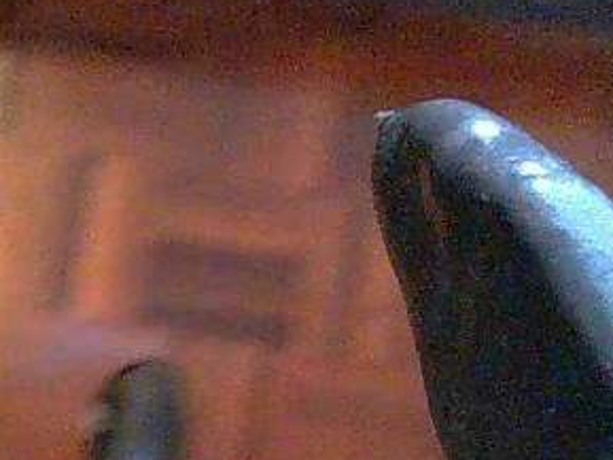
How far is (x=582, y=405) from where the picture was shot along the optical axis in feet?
0.213

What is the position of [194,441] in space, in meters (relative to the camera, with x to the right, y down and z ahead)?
(-0.091, 0.170, 0.677)

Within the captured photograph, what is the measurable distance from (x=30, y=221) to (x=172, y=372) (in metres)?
0.168

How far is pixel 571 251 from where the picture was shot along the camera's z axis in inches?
2.69

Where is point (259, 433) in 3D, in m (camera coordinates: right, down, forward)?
(-0.039, 0.163, 0.684)

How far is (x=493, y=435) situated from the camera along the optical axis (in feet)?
0.249

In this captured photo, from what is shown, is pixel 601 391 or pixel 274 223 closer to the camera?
pixel 601 391

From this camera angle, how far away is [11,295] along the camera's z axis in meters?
0.663

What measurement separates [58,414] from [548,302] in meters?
0.649

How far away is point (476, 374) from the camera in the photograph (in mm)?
78

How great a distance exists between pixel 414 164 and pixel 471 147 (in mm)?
10

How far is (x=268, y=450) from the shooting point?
26.96 inches

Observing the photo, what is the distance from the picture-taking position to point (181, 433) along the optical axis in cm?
65.7

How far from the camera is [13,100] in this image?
0.682 meters

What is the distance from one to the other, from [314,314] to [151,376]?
0.458 ft

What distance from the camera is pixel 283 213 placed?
693 millimetres

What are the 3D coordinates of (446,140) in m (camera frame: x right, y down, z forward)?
(0.013, -0.008, 0.085)

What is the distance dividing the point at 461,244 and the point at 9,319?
63.8 cm

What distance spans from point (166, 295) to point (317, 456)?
0.581 feet
